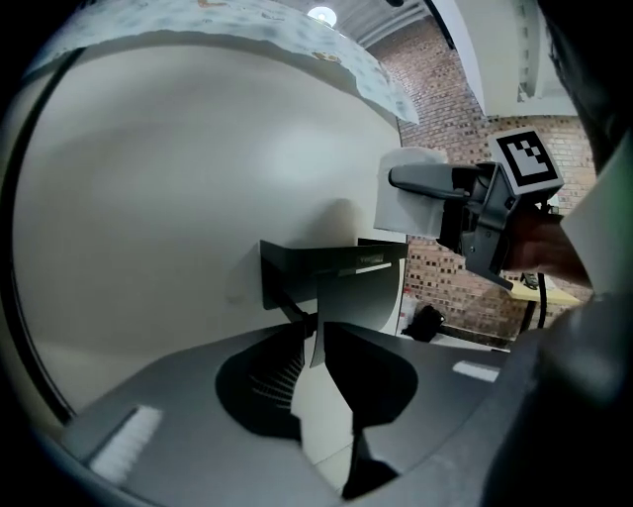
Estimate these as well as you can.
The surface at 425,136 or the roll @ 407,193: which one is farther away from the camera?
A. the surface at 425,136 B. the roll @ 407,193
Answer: A.
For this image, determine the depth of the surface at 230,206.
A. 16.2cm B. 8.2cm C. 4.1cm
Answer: A.
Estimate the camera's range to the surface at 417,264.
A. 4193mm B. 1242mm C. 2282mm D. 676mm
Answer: C.
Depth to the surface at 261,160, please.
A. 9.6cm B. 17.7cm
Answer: B.
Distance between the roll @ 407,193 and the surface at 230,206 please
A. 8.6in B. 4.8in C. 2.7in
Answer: A.
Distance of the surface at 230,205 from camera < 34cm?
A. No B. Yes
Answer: B.
